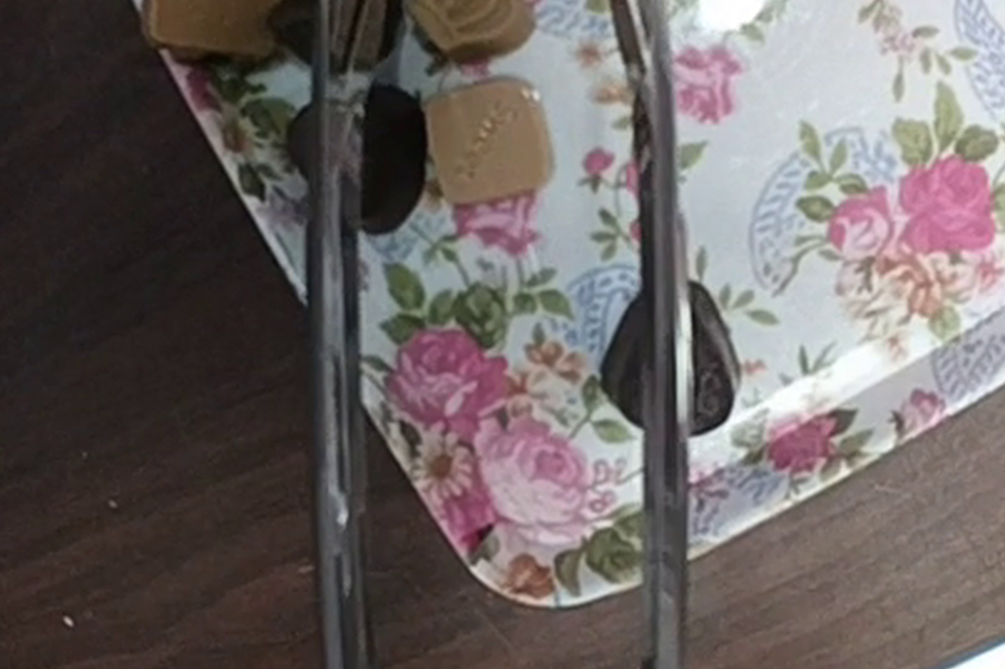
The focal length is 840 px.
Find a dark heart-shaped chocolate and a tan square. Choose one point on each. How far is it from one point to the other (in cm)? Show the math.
Dark heart-shaped chocolate: at (712, 354), depth ≈ 17.1 cm
Tan square: at (493, 155), depth ≈ 17.5 cm
Offset in the image plane ≈ 6.2 cm
Depth offset = 17.5 − 17.1 = 0.4 cm
Straight-line distance = √(offset in the image plane² + depth offset²) = √(6.2² + 0.4²) = 6.2 cm
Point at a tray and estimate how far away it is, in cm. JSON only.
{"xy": [956, 130], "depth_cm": 16.6}
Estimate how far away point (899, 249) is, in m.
0.173
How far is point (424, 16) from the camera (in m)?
0.167
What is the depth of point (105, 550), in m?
0.229
